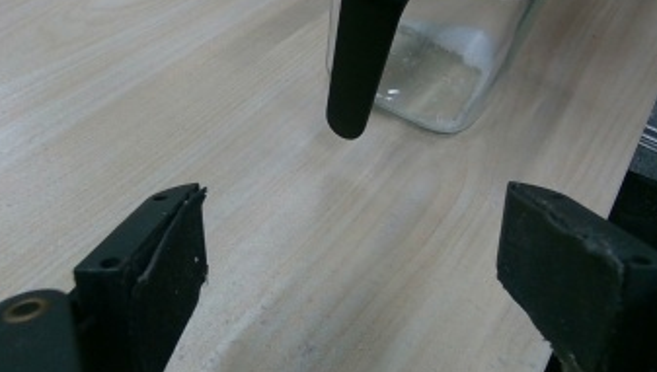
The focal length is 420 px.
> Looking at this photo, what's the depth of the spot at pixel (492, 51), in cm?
14.6
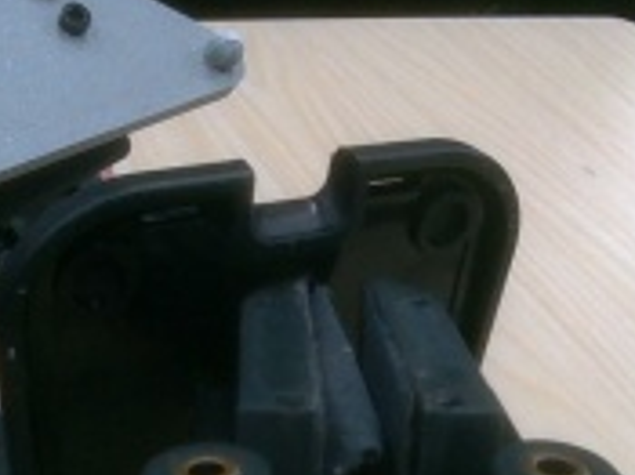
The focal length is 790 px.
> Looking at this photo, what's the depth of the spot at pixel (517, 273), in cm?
36.0
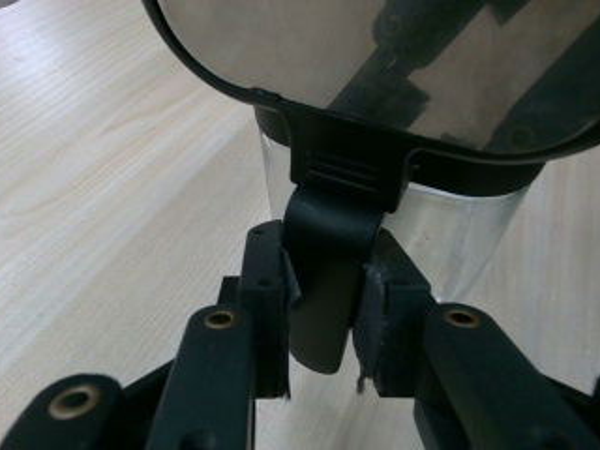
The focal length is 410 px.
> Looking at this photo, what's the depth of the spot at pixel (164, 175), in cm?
20.0
